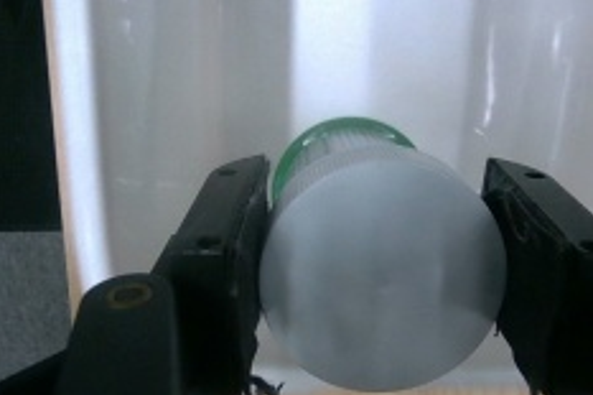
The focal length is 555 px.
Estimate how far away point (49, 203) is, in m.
0.31
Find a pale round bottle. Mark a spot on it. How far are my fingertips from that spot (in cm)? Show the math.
Where the fingertips would meet: at (363, 210), depth ≈ 11.2 cm
Pale round bottle: at (380, 294), depth ≈ 8.7 cm
Forward = object depth − fingertip depth = 8.7 − 11.2 = -2.5 cm
Right of the fingertips ≈ 0.1 cm
Down from the fingertips ≈ 1.2 cm
Total distance = √(forward² + right² + down²) = √((-2.5)² + 0.1² + 1.2²) = 2.8 cm
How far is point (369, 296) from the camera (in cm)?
8.7
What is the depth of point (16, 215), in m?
0.32
